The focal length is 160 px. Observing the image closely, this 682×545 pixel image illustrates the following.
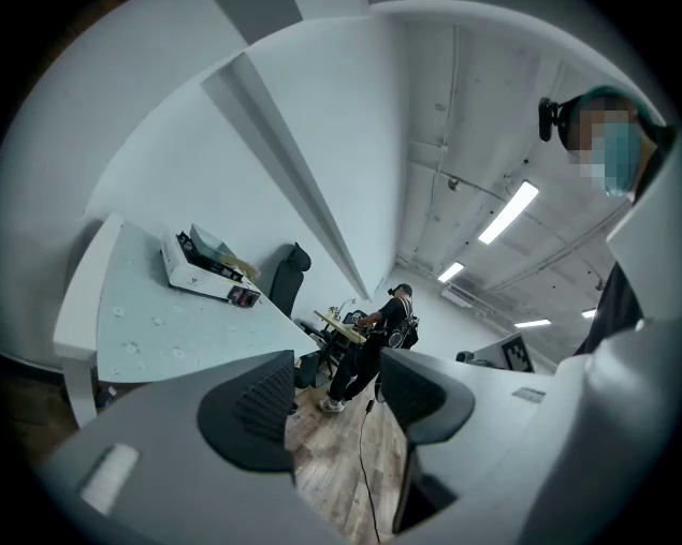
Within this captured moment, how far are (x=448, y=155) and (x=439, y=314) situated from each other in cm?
403.9

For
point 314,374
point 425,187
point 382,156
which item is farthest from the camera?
point 425,187

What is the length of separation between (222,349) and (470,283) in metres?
4.879

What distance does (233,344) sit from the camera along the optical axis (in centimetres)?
32.7

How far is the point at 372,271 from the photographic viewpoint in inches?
114.46

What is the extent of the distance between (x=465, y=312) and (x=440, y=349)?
1.311 meters

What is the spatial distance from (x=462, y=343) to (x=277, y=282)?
5188mm

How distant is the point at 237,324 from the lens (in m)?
0.419

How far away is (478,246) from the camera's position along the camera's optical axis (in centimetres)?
248.2

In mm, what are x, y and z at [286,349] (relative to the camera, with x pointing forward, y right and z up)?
(496, -182, -257)

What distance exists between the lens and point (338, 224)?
51.32 inches

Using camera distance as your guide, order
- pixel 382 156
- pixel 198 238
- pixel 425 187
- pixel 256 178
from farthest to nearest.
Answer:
pixel 425 187
pixel 382 156
pixel 256 178
pixel 198 238

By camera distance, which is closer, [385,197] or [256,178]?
[256,178]

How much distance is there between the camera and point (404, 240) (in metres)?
3.681

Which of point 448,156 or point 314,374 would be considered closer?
point 314,374

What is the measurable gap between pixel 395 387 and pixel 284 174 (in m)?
1.062

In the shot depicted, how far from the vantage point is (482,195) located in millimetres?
1680

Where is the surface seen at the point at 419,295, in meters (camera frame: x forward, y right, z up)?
(4.388, 2.255, -0.666)

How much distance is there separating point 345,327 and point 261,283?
1179mm

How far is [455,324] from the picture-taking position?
4000 mm

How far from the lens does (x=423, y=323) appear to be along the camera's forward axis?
415.0 cm

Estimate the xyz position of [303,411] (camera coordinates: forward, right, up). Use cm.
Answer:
(114.2, -32.4, -121.8)

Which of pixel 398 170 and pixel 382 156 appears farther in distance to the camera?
pixel 398 170
